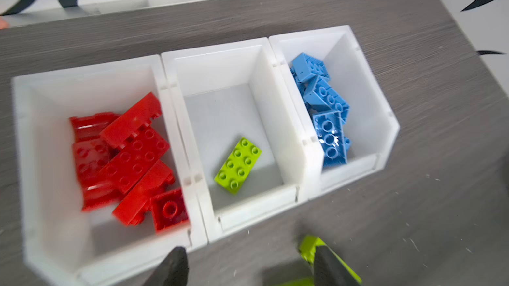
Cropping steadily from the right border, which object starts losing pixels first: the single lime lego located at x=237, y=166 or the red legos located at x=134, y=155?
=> The single lime lego
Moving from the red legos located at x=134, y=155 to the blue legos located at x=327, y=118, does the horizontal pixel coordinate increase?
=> Yes
